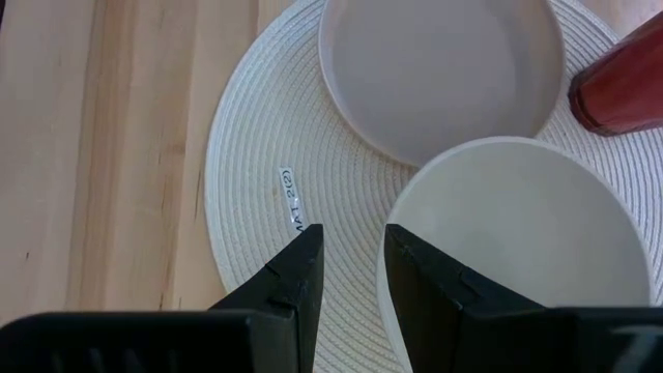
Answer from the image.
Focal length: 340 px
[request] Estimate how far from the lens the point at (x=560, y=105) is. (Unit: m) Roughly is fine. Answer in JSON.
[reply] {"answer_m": 0.27}
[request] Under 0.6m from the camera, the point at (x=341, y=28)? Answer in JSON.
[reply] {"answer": true}
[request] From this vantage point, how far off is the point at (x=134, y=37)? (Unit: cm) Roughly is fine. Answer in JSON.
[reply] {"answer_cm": 25}
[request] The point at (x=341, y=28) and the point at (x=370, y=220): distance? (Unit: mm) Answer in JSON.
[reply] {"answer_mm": 151}
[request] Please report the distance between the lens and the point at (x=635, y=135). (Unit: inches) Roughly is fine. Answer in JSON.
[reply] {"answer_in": 11}
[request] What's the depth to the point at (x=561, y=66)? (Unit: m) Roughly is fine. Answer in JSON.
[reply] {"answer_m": 0.27}
